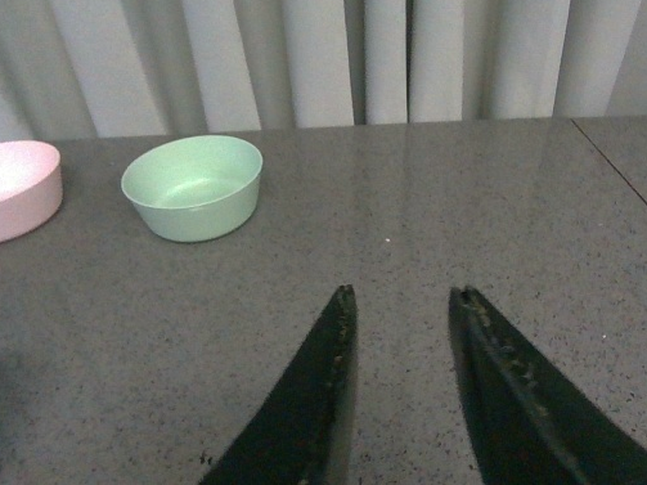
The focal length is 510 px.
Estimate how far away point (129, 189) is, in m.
0.430
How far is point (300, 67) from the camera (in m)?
0.564
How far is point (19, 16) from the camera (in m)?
0.554
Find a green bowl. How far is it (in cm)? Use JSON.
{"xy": [193, 188], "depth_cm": 49.0}
